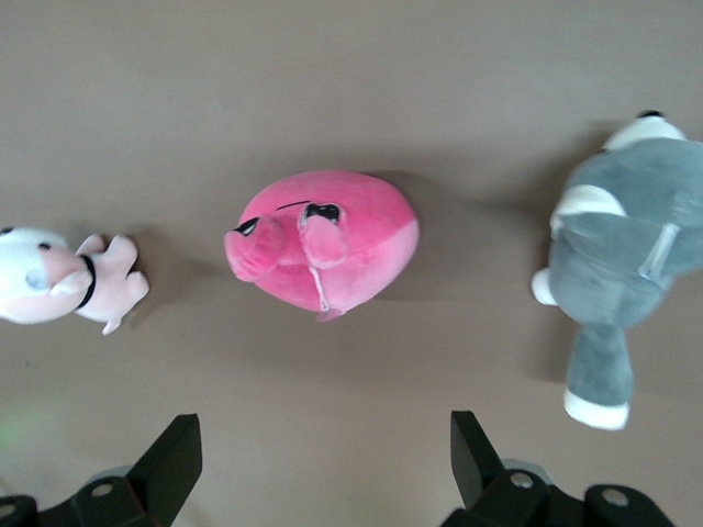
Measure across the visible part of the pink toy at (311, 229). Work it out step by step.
True size ~ 15.5 cm
Opposite edges: (253, 199), (397, 274)
Size in pixels = sqrt((397 - 253)**2 + (274 - 199)**2) = 162 px
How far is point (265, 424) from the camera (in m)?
0.638
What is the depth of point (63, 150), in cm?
59.0
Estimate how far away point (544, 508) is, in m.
0.096
